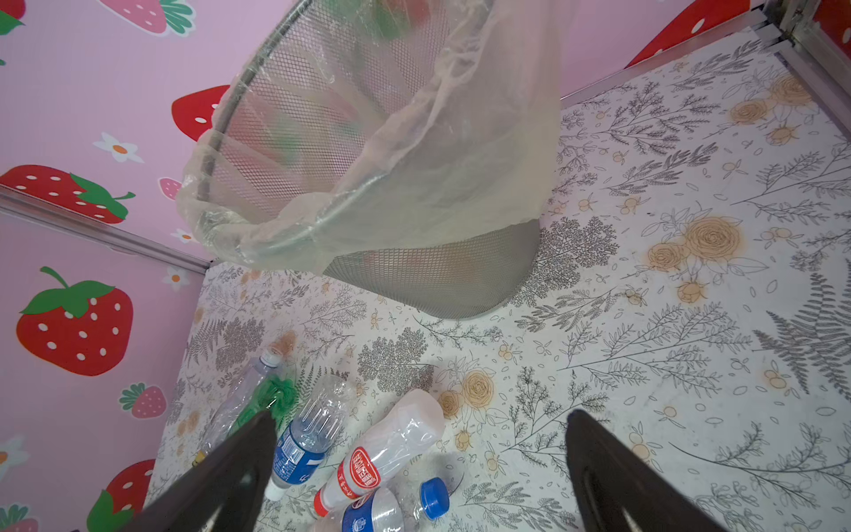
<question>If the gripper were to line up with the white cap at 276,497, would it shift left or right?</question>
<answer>It's left for the white cap at 276,497.</answer>
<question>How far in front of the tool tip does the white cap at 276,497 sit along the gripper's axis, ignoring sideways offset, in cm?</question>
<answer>The white cap at 276,497: 16.5 centimeters.</answer>
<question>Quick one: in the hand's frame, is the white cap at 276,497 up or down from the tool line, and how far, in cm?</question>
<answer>You'd move 36.4 centimeters down.</answer>
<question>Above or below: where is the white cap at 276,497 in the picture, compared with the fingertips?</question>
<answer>In the picture, the white cap at 276,497 is below the fingertips.</answer>
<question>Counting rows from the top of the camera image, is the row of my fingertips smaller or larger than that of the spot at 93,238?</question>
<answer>The row number is larger for the fingertips.</answer>
